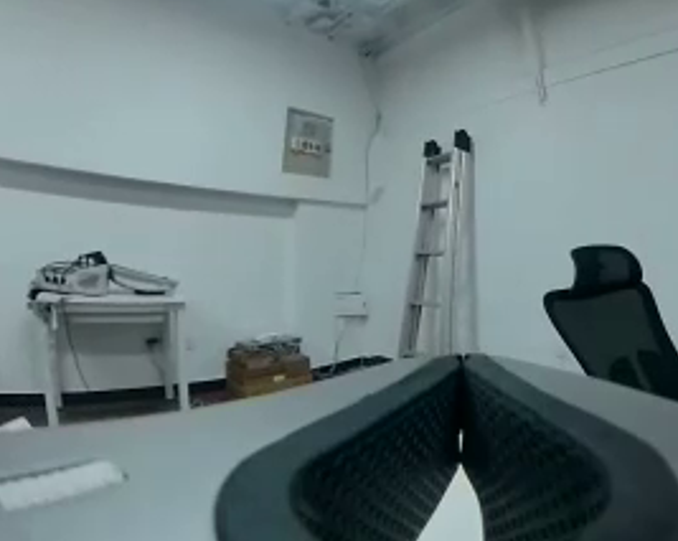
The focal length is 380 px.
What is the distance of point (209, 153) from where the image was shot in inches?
104.98

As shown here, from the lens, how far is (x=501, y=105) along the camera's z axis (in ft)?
7.299

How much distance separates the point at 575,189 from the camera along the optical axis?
185.8 cm

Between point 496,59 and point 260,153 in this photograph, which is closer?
point 496,59

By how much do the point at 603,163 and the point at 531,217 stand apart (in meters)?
0.550

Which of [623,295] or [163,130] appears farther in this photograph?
[163,130]

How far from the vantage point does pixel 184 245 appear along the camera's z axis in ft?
8.755

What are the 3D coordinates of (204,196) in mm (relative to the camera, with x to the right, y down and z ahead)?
(-935, -471, 2701)

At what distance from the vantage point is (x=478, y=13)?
90.76 inches

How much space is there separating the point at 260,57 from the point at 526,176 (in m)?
2.188

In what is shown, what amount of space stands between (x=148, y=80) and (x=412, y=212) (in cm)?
209.5

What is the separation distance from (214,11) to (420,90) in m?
1.719

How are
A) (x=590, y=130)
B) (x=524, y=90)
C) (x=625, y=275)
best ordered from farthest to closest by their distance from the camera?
(x=524, y=90), (x=590, y=130), (x=625, y=275)

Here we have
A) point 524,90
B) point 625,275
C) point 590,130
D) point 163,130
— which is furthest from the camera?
point 163,130

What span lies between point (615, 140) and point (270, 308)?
8.548ft

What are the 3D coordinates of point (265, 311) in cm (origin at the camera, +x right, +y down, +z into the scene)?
(-54.1, 30.1, 300.2)

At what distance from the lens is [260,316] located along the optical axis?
2.986 metres

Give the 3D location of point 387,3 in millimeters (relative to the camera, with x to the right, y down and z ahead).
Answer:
(260, -2036, 2521)

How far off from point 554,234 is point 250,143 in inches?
86.57

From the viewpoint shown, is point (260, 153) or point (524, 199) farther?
point (260, 153)

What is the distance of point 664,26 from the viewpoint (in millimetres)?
1269

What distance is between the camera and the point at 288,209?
3.034 metres

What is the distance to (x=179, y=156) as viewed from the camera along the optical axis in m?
2.559
